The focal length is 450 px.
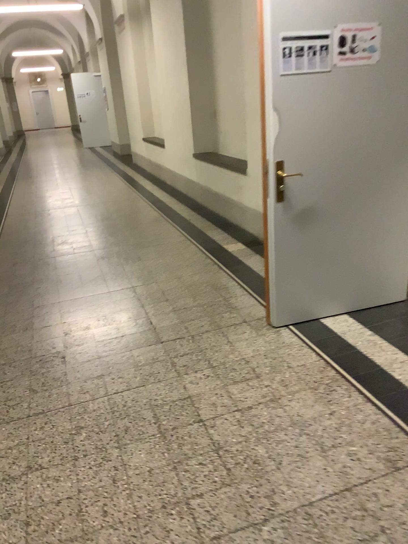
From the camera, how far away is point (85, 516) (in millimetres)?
1708

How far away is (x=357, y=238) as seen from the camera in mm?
2865

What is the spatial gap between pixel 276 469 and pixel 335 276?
1.44 metres

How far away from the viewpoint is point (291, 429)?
206 cm

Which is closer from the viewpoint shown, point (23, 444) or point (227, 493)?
point (227, 493)

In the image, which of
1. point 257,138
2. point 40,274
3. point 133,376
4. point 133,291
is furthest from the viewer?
point 257,138

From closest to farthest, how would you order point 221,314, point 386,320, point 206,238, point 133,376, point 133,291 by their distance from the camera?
point 133,376
point 386,320
point 221,314
point 133,291
point 206,238

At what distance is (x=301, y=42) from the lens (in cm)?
235

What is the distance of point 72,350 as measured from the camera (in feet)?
9.34

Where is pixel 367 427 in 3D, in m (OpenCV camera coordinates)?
(0.74, 0.72, 2.03)

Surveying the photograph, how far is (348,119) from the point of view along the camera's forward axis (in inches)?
102

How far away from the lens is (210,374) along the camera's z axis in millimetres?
2514

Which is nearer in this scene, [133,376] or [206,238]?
[133,376]

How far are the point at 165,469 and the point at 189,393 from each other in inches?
20.5

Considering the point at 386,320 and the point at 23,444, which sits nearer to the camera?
the point at 23,444

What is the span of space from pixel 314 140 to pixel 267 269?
80cm

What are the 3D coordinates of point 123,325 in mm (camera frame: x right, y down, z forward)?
(-551, 408, 3111)

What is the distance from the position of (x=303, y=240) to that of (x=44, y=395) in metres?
1.74

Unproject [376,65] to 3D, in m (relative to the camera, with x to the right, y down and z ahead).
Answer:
(0.97, -1.12, 2.52)

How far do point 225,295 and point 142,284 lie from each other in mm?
749

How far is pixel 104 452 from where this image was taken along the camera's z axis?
79.1 inches

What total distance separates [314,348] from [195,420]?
89cm

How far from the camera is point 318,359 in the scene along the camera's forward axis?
256cm
